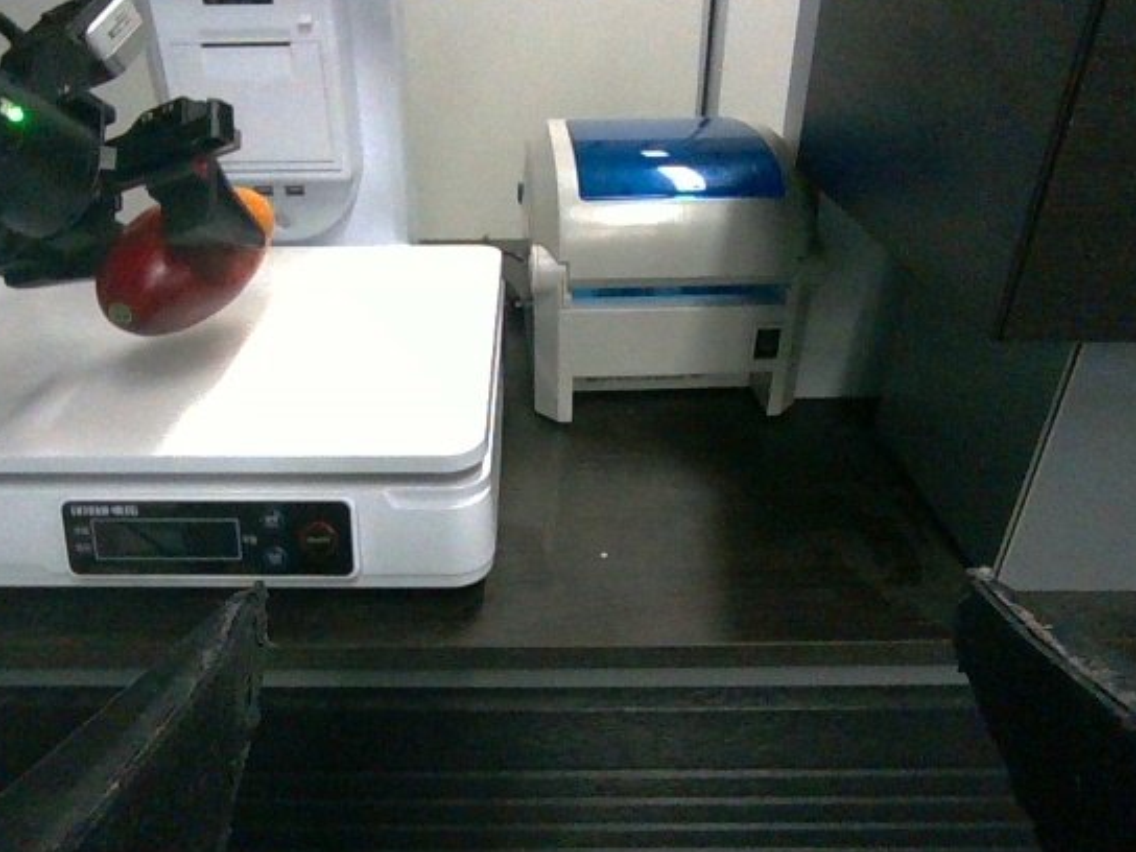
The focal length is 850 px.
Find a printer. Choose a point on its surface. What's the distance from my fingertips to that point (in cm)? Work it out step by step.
Where the fingertips would meet: pixel (598, 613), depth ≈ 10.1 cm
Printer: pixel (667, 226), depth ≈ 50.0 cm
Forward = object depth − fingertip depth = 50.0 − 10.1 = 39.9 cm
Right of the fingertips ≈ 7.6 cm
Down from the fingertips ≈ -14.0 cm
Total distance = √(forward² + right² + down²) = √(39.9² + 7.6² + (-14.0)²) = 43.0 cm
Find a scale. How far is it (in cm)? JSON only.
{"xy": [222, 479], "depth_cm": 37.1}
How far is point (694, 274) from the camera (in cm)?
51.0
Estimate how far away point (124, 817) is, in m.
0.069
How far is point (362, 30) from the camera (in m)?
0.603
